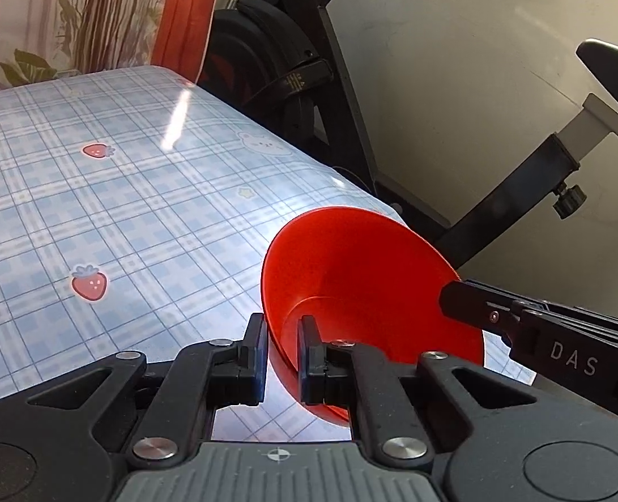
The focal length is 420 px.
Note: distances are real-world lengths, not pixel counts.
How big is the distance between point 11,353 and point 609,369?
0.286 metres

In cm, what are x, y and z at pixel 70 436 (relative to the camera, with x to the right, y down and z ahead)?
(-3.9, 3.2, 5.7)

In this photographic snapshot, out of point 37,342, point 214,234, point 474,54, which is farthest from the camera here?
point 474,54

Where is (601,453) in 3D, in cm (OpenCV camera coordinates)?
(4.9, 3.4, 5.2)

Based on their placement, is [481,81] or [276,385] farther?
[481,81]

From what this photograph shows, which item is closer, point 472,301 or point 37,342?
point 472,301

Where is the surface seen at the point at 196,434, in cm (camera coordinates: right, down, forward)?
(-1.9, 3.2, 6.6)

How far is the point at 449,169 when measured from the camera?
3.079 ft

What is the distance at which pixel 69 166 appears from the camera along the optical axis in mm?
331

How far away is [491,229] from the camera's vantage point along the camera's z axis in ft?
2.055

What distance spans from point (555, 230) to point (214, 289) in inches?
31.67

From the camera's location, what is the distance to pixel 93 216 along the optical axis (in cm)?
30.2

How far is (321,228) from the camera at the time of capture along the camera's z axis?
0.685ft

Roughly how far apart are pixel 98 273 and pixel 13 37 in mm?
481

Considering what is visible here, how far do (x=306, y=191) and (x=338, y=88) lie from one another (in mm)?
371

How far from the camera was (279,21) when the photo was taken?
72.1cm

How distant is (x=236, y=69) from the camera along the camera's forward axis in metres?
0.829

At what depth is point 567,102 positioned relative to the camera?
28.35 inches

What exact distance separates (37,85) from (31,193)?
22.1 cm

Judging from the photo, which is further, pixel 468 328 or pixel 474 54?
pixel 474 54

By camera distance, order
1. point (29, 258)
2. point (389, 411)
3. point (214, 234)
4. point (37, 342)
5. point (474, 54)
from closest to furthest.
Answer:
point (389, 411) < point (37, 342) < point (29, 258) < point (214, 234) < point (474, 54)

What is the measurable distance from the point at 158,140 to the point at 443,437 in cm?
40.4

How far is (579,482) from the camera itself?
4.7 centimetres
